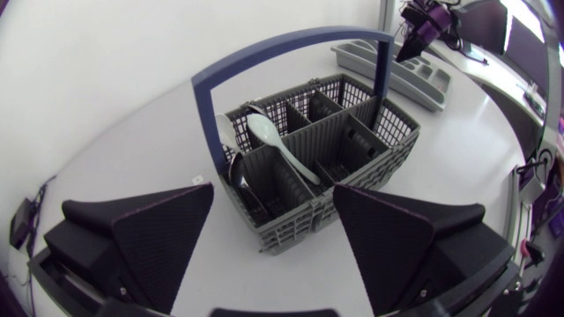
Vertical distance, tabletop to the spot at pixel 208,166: 0.0 cm.
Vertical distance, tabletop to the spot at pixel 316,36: 21.6 cm.
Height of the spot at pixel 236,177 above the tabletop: 11.5 cm.
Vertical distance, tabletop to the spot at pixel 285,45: 21.4 cm.
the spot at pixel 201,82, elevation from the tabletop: 20.5 cm.
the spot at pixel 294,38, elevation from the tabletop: 21.7 cm.
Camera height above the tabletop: 26.0 cm.
